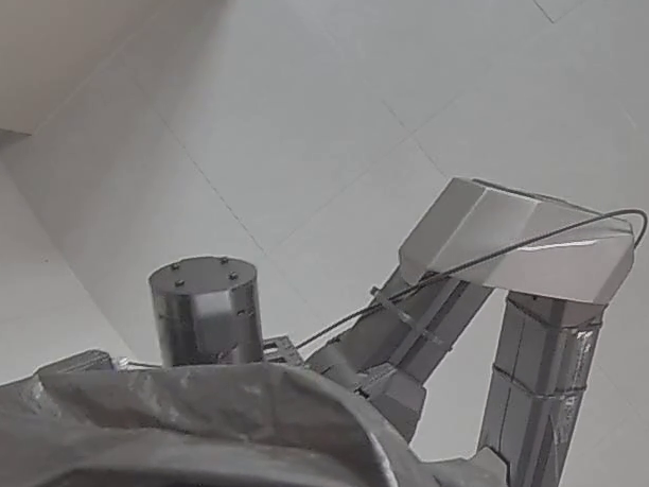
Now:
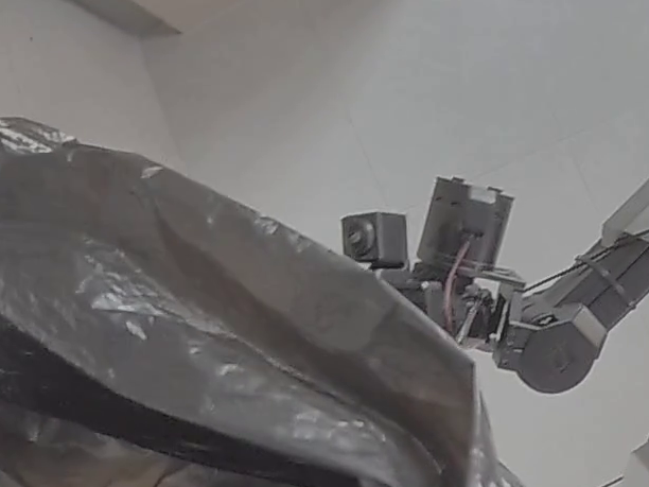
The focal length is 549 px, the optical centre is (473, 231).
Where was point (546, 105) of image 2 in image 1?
[386, 106]
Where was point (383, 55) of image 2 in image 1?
[218, 102]
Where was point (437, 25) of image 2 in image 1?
[262, 58]
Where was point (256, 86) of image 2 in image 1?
[110, 165]
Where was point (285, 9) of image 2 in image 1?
[118, 83]
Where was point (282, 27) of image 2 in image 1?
[120, 101]
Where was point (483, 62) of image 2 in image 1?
[313, 81]
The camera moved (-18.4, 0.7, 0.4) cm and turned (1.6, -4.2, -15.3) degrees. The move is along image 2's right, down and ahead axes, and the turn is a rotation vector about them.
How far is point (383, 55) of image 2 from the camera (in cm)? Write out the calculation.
In image 1: (218, 102)
Lens distortion: too large to triangulate
Estimated depth ≈ 113.4 cm
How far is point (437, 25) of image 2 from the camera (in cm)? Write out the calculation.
In image 1: (262, 58)
Lens distortion: too large to triangulate
Estimated depth ≈ 113.3 cm
